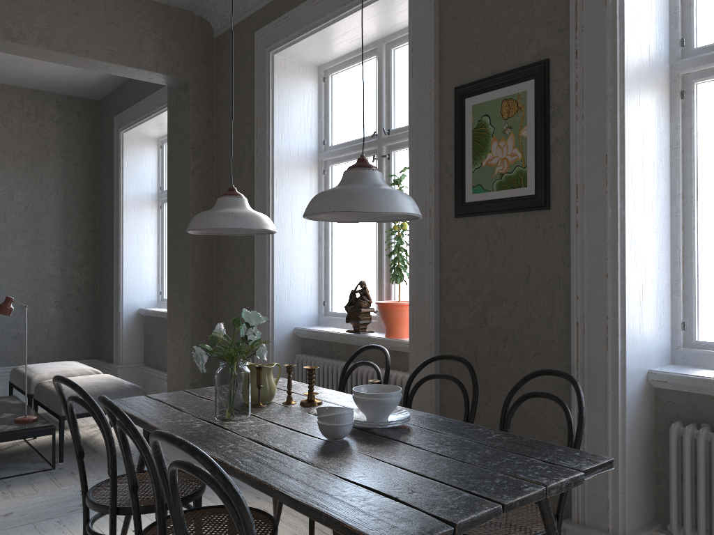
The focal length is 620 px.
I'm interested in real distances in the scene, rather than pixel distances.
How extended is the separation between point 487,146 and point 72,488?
3106 millimetres

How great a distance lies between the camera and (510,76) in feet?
8.73

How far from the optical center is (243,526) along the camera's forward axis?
4.36 feet

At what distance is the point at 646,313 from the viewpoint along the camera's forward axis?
93.5 inches

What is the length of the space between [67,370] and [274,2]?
3433 millimetres

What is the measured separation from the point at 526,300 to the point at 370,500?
53.2 inches

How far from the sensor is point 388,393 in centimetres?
215

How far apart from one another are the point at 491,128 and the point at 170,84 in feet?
10.3

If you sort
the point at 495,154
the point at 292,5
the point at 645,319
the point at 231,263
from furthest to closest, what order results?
the point at 231,263 > the point at 292,5 > the point at 495,154 > the point at 645,319

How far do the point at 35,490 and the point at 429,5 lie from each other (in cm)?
350

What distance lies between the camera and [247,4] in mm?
4454

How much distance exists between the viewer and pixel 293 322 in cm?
428

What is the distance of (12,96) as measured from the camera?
261 inches

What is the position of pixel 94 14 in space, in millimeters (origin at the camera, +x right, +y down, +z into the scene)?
(-2017, -1768, 4307)

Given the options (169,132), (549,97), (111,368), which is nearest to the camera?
(549,97)

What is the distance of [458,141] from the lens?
289 cm

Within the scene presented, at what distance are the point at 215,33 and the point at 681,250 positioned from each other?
3.88m

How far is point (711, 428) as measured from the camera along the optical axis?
2.25 metres

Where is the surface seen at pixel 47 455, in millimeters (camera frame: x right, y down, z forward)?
(-2362, 1321, 4343)

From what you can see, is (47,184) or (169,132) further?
(47,184)

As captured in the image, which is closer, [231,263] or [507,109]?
[507,109]

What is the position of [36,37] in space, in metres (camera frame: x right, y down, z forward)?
(-2.29, -1.51, 4.07)

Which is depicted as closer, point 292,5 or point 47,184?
point 292,5
